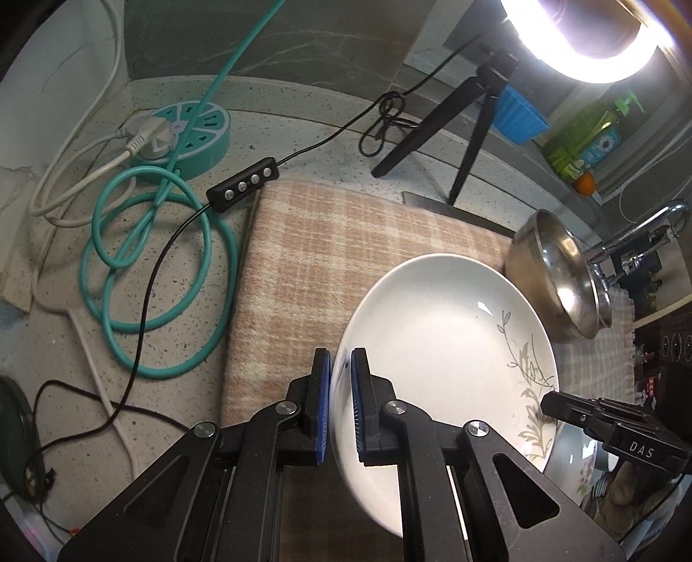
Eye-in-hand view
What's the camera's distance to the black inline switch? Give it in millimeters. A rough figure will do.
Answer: 197 mm
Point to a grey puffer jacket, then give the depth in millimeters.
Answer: not in view
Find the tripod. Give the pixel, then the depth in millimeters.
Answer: (472, 149), 237 mm
